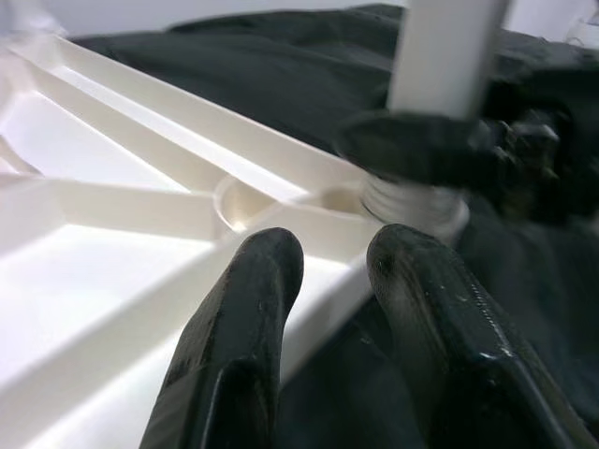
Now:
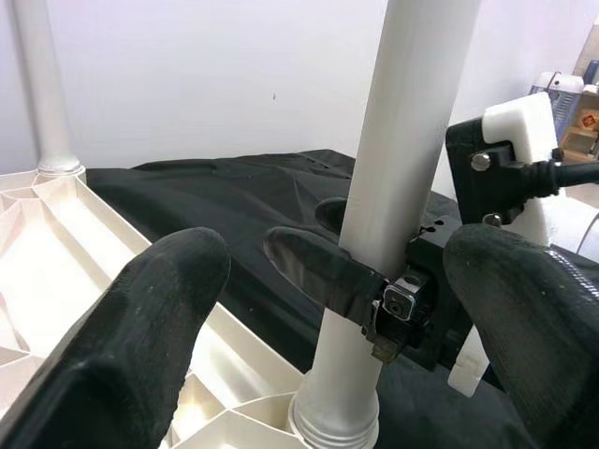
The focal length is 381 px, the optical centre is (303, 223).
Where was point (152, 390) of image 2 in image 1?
on the gripper
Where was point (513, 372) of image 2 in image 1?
on the gripper
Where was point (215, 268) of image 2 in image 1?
on the gripper
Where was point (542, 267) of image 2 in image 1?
on the gripper
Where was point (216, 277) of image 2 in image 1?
on the gripper
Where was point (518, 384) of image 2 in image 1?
on the gripper
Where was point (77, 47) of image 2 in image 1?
out of view
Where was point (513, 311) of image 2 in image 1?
on the gripper
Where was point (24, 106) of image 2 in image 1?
out of view
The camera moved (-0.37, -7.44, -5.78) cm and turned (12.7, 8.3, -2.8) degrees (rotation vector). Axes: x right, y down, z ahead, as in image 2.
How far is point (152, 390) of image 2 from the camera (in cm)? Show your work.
Same point in image 1: it moves with the camera, so can't triangulate
Depth ≈ 6.2 cm
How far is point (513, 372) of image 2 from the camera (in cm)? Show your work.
Same point in image 1: it moves with the camera, so can't triangulate
Depth ≈ 7.2 cm
